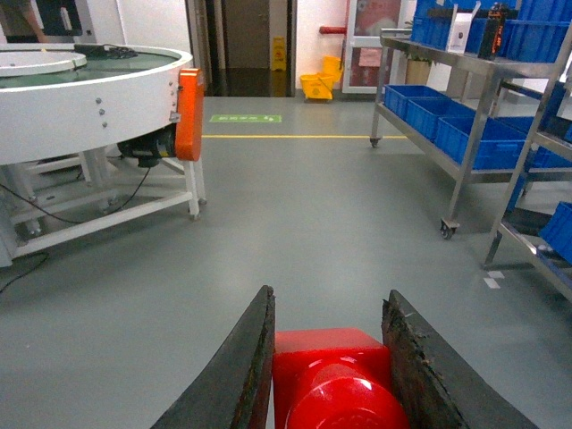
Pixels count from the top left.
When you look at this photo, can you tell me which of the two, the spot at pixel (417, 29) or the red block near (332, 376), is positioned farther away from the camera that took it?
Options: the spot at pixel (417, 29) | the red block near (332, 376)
the spot at pixel (417, 29)
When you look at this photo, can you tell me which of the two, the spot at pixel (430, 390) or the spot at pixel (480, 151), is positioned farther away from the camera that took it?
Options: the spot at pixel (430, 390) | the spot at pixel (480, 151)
the spot at pixel (480, 151)
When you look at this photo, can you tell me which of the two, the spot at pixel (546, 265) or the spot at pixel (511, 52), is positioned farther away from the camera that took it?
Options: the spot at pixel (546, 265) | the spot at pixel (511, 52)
the spot at pixel (511, 52)
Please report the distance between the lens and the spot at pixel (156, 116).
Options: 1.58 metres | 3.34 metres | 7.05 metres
1.58 metres
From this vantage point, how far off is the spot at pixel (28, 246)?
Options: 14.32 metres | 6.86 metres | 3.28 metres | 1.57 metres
1.57 metres
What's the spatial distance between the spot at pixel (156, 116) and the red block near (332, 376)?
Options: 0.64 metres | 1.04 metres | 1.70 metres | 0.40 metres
1.70 metres
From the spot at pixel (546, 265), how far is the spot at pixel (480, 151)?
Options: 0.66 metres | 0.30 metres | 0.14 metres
0.66 metres
